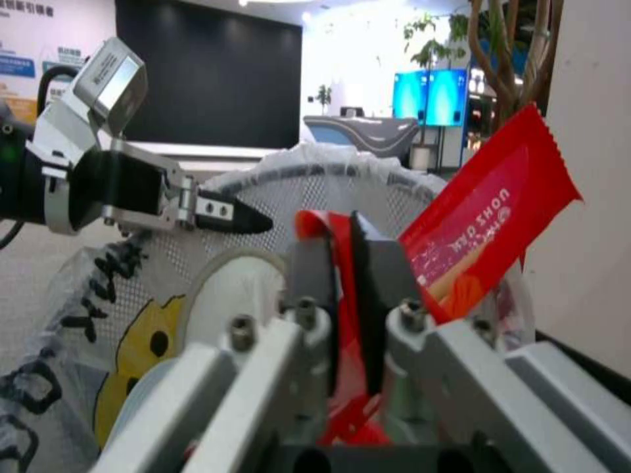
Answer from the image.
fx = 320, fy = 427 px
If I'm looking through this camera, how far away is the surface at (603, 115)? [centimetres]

88.6 cm.

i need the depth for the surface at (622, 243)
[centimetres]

83.2 cm.

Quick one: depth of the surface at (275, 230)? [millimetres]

234 mm.

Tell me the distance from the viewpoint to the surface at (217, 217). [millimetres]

229 mm.

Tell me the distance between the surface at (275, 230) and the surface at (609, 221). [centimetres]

104.3 cm.

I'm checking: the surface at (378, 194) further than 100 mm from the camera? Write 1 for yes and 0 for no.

1

